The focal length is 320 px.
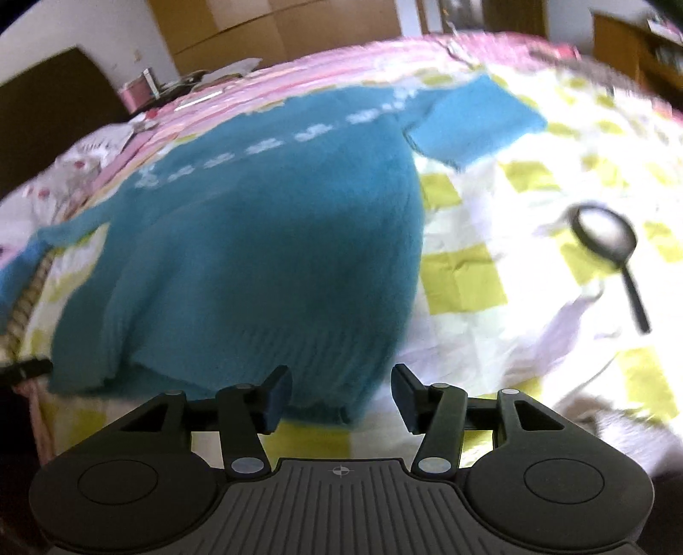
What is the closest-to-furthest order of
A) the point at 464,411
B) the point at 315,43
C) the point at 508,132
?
the point at 464,411, the point at 508,132, the point at 315,43

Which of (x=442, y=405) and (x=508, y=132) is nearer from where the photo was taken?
(x=442, y=405)

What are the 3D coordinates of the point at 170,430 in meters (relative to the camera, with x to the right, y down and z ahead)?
(-0.041, 0.032, 0.064)

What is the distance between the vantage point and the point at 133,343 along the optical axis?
0.727ft

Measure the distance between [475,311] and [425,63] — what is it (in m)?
0.708

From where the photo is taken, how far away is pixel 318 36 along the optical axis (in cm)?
171.1

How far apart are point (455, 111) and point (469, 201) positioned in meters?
0.147

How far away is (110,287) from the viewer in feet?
0.958

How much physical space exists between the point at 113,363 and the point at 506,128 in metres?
0.457

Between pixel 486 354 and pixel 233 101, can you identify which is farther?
pixel 233 101

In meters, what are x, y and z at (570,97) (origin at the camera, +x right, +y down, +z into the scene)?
(0.406, -0.350, 0.369)

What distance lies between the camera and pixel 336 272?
0.221 metres

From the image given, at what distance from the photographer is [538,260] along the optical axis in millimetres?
201

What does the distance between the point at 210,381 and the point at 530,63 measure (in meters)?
0.945

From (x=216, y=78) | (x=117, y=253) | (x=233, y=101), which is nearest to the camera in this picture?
(x=117, y=253)

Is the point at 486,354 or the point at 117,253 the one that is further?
the point at 117,253

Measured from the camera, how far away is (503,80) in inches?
17.55

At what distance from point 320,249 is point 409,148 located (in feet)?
0.533

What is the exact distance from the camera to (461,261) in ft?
0.724

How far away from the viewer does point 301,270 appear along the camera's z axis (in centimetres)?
23.0

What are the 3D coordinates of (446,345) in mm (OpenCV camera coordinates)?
(64, 30, 185)

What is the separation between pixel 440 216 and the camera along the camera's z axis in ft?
0.843

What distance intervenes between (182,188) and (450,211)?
345mm
